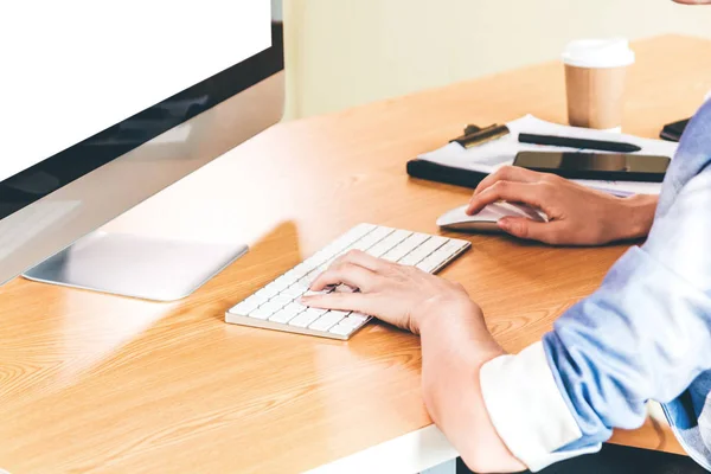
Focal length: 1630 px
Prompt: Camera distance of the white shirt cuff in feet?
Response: approx. 3.9 ft

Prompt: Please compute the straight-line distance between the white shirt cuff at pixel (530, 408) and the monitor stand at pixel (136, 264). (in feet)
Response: approx. 1.4 ft

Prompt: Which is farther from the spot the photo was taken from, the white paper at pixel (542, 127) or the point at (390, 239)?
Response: the white paper at pixel (542, 127)

